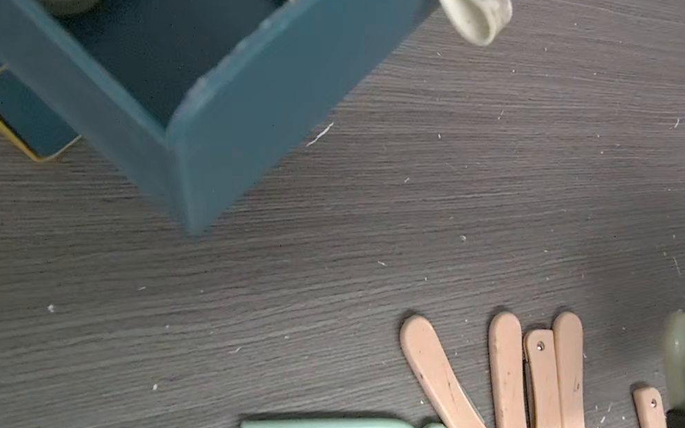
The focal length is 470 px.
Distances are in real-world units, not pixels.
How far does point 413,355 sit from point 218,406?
4.24 inches

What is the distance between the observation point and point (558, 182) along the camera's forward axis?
0.347 metres

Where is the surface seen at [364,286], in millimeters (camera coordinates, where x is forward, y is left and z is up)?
(289, -16, -42)

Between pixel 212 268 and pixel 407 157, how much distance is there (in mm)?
140

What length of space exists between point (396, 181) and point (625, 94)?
25.3 centimetres

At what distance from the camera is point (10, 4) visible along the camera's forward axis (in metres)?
0.079

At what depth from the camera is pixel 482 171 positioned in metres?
0.333

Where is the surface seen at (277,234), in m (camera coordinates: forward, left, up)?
(0.287, 0.035, -0.012)

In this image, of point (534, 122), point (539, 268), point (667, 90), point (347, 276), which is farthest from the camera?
point (667, 90)

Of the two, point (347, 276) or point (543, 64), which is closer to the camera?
point (347, 276)

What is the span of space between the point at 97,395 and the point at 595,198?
351mm

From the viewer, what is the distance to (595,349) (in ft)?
1.026

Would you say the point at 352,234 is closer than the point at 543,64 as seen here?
Yes

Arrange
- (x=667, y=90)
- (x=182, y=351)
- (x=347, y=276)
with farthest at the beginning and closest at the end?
(x=667, y=90), (x=347, y=276), (x=182, y=351)

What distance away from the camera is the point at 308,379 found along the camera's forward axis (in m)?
0.268

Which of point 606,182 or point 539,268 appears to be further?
point 606,182

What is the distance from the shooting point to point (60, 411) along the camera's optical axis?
24.3 centimetres

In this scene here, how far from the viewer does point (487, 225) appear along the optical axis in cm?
32.1

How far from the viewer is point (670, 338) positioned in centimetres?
23.0

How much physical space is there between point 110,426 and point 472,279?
21.3cm

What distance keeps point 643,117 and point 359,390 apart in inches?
13.67

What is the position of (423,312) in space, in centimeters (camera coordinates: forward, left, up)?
(29.3, -5.4, -5.9)

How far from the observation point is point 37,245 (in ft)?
0.857
